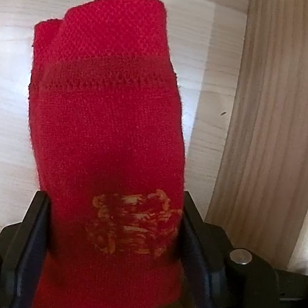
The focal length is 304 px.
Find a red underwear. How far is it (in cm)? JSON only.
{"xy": [108, 132], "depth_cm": 8.4}
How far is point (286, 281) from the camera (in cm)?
6.6
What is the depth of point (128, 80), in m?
0.082
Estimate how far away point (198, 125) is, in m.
0.135
